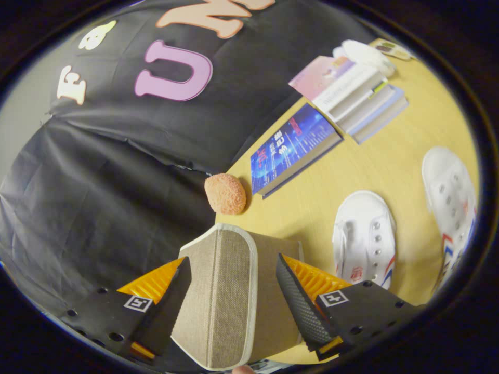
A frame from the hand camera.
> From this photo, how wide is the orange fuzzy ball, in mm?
117 millimetres
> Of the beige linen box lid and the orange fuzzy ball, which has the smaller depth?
The beige linen box lid
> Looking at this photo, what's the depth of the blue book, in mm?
347 millimetres
